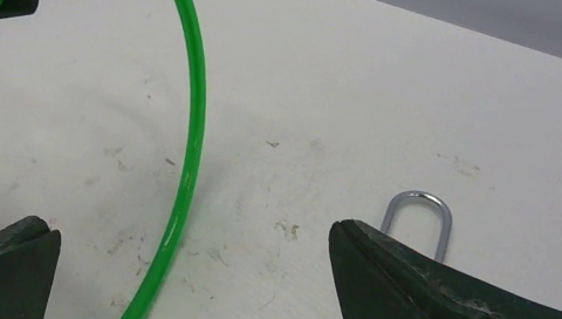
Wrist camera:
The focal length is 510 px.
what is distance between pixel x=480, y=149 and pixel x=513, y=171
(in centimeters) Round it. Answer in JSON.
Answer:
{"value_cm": 3}
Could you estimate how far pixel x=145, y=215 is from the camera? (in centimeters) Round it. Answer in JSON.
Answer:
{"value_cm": 39}
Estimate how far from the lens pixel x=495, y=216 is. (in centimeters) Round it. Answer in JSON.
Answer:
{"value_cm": 41}
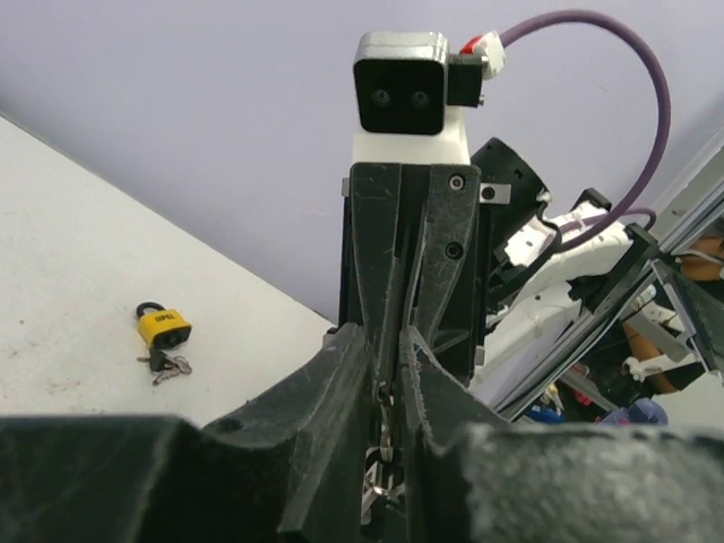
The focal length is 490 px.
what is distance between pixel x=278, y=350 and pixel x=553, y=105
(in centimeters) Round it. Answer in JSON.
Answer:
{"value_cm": 55}
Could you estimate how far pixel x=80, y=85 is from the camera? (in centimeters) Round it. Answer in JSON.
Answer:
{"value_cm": 78}
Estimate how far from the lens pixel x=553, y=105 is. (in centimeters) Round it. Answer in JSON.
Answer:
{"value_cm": 74}
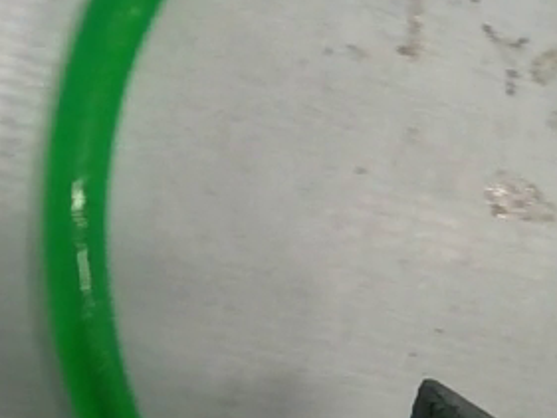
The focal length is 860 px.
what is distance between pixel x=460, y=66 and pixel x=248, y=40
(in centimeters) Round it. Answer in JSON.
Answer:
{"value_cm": 5}
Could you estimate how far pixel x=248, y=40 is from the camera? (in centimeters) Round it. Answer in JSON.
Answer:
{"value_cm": 18}
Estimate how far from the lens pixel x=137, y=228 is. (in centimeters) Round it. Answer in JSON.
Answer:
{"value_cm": 17}
